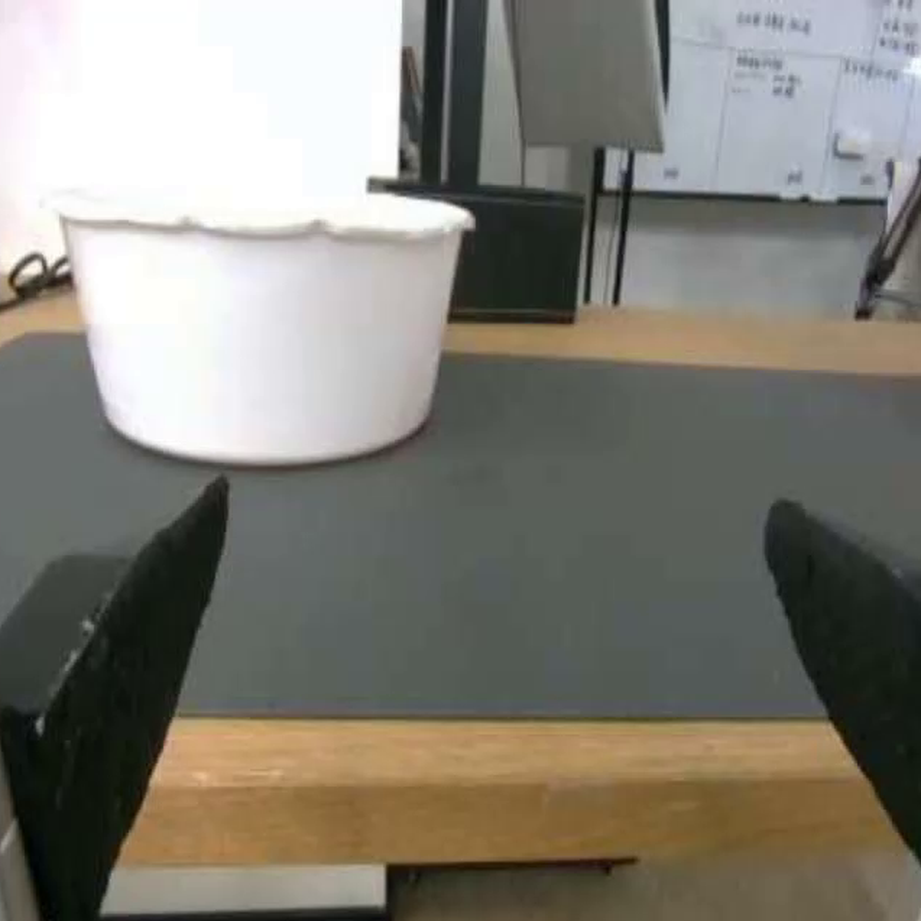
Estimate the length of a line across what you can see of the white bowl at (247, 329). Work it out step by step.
Physical size ≈ 18.4 cm
Endpoints: (88, 329), (442, 330)
Size in pixels = √((442 - 88)² + (330 - 329)²) = 354 px
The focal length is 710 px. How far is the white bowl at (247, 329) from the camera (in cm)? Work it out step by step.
Depth = focal length × physical size / size in pixels = 710 × 18.4 / 354 = 36.9 cm
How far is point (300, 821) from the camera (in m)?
0.202
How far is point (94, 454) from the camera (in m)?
0.368
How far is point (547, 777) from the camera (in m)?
0.208
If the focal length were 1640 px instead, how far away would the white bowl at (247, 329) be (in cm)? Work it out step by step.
Depth = focal length × physical size / size in pixels = 1640 × 18.4 / 354 = 85.2 cm
